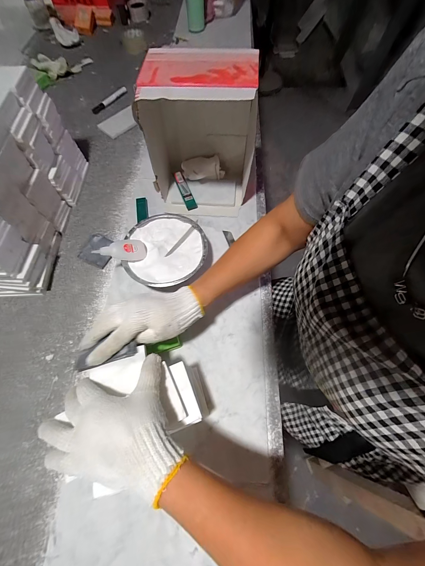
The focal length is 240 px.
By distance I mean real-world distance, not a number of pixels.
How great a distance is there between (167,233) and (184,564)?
50.4cm

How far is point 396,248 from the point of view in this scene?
18.9 cm

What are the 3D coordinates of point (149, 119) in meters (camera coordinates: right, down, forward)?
(-0.108, -0.277, 0.400)

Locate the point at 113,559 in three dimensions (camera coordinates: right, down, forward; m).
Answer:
(-0.131, 0.366, 0.312)

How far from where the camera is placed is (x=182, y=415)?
297 mm

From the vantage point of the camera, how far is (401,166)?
0.612ft

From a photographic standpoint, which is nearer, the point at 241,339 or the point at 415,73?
the point at 415,73

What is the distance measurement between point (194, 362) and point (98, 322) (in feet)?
0.574

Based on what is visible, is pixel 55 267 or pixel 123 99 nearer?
pixel 55 267

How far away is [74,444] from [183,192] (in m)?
0.495

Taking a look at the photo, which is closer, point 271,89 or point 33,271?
point 33,271

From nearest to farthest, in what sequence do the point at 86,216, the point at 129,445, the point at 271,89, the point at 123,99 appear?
the point at 129,445 < the point at 86,216 < the point at 123,99 < the point at 271,89

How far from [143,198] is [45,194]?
260mm

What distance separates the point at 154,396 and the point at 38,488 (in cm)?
27.6

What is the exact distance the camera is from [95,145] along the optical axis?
0.684m

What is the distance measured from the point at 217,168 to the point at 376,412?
0.531m

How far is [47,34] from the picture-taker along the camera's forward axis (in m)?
0.940

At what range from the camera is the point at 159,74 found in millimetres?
363

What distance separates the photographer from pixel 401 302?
0.627 ft

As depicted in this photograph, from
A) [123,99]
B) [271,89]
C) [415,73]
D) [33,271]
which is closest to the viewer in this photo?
[415,73]

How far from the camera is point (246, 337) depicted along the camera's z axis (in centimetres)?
43.4

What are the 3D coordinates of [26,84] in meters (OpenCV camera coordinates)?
(-0.365, -0.387, 0.453)

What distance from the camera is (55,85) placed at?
81.4cm
